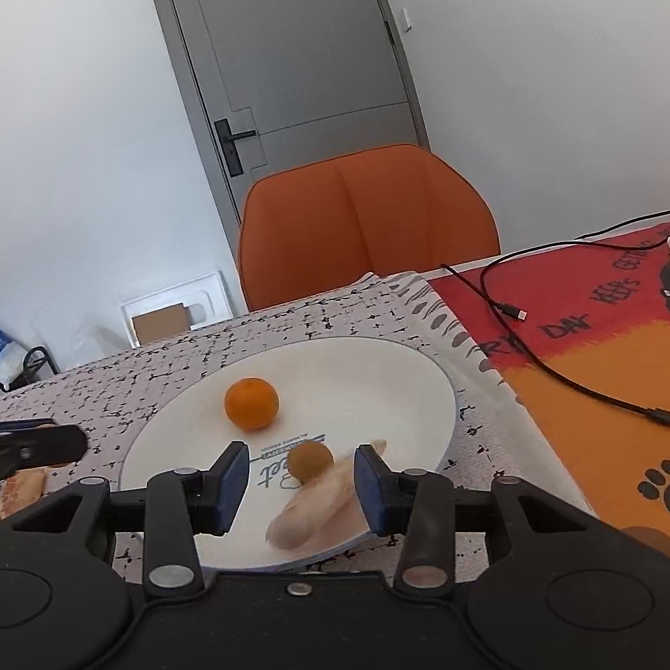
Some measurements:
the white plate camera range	30.5 cm
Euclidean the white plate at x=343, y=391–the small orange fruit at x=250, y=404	6.6 cm
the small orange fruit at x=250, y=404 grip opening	3.8 cm
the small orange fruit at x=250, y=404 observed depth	29.4 cm
